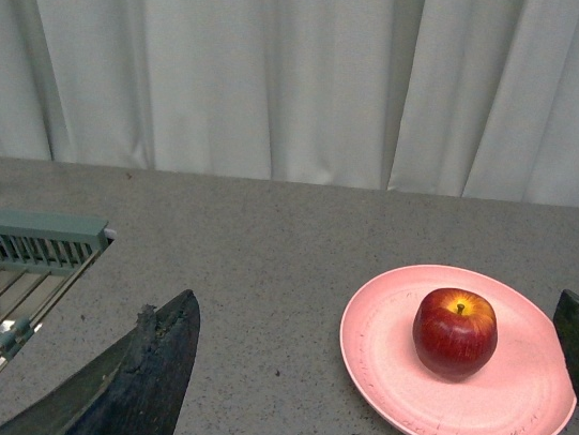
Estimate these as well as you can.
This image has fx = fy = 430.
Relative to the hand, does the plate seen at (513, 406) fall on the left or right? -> right
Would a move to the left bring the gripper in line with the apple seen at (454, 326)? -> no
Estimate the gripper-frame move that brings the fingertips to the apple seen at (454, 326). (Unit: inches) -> right 4 inches, then down 8 inches, then forward 8 inches
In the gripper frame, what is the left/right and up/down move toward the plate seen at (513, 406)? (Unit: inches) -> right 6 inches, then down 11 inches
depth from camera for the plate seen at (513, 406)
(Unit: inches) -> around 15 inches
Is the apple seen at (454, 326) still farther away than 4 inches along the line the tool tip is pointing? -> yes
